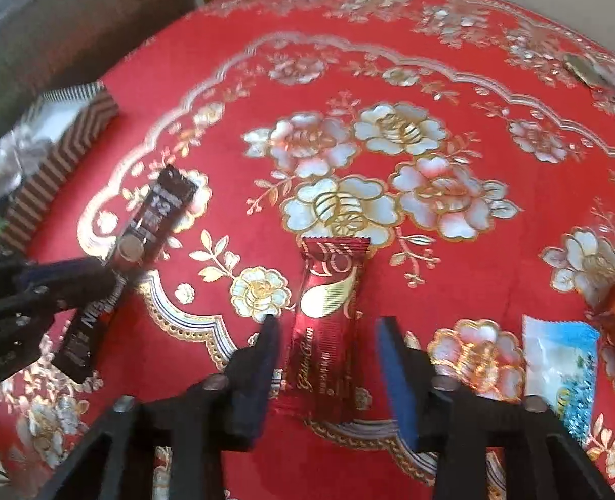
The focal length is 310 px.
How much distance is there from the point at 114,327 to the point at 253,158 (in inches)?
5.39

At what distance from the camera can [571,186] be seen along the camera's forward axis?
0.150 metres

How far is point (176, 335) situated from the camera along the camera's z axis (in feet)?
0.492

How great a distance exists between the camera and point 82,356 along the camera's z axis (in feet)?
0.468

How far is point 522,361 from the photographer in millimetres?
117

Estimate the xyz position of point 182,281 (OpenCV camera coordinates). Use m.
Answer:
(-0.069, 0.017, 0.163)

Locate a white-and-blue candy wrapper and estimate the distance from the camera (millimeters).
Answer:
(559, 366), 93 millimeters

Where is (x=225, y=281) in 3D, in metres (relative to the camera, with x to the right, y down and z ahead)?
(-0.043, 0.016, 0.159)

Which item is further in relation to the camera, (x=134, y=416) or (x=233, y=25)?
(x=233, y=25)

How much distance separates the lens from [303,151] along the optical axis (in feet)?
0.618

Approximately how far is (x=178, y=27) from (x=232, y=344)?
45.4cm

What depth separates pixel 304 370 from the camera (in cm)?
12.3

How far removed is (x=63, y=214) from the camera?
0.688 ft

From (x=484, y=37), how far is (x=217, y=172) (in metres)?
0.307

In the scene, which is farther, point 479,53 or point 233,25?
point 233,25

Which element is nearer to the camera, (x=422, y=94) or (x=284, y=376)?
(x=284, y=376)

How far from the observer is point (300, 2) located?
1.032 feet

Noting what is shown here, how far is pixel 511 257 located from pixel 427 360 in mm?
92

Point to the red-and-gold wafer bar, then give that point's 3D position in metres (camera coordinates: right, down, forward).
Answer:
[326, 319], at (0.008, 0.030, 0.130)
